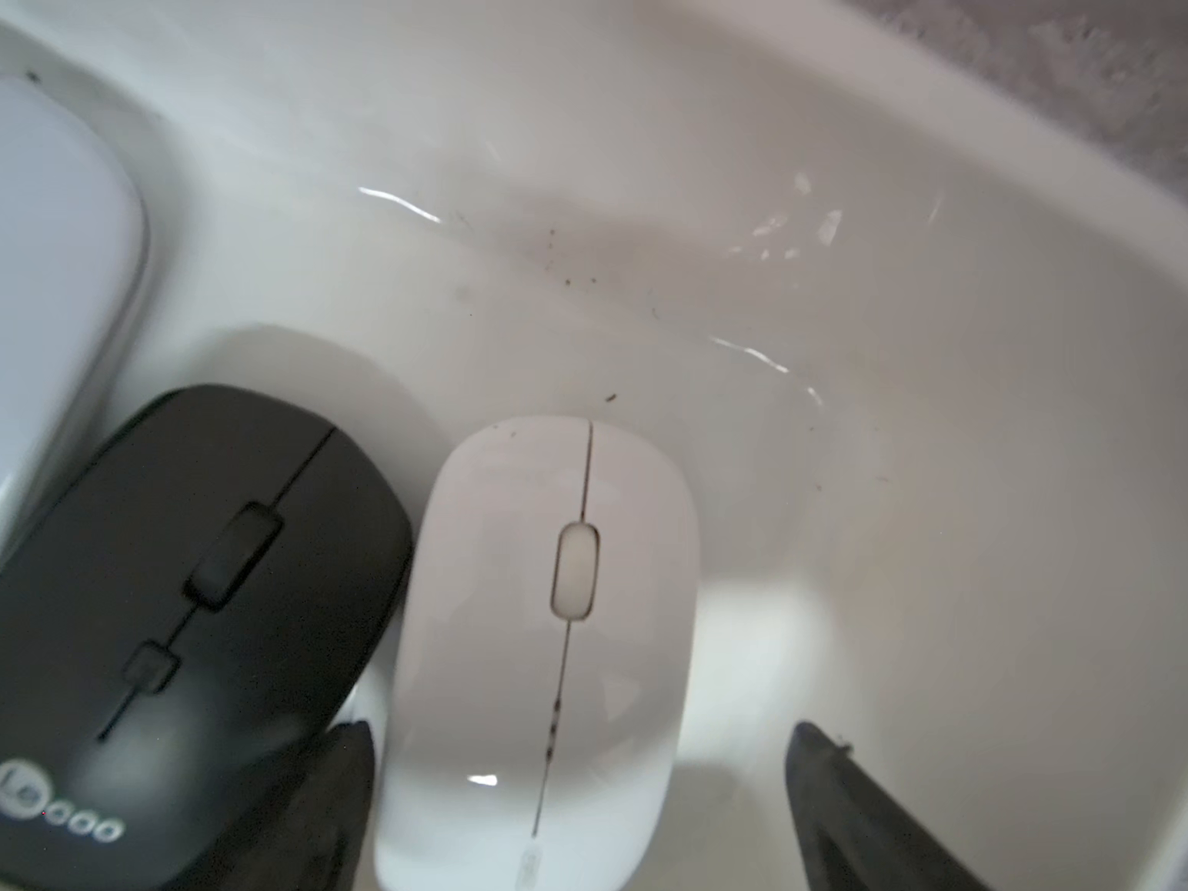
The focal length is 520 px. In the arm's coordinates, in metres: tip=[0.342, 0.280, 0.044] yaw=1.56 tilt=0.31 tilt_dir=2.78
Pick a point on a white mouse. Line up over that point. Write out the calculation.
White mouse: at (549, 607)
Going straight down, the gripper lands at: (582, 749)
Gap right in the image ~ -0.006 m
Gap up in the image ~ 0.027 m
Image right, in the arm's axes = (cos(yaw), sin(yaw)) = (cos(1.56), sin(1.56)) = (0.011, 1.000)
Image up, in the arm's axes = (-sin(yaw), cos(yaw)) = (-1.000, 0.011)
Move = gap right * image right + gap up * image up = -0.006 * (0.011, 1.000) + 0.027 * (-1.000, 0.011) = (-0.027, -0.006) m
Goal = tip + move = (0.342, 0.280) + (-0.027, -0.006) = (0.315, 0.274) m
Length of the move = sqrt((-0.027)**2 + (-0.006)**2) = 0.028 m
Lined up before moving (within 0.02 m)? 0.028 >= 0.02, so no
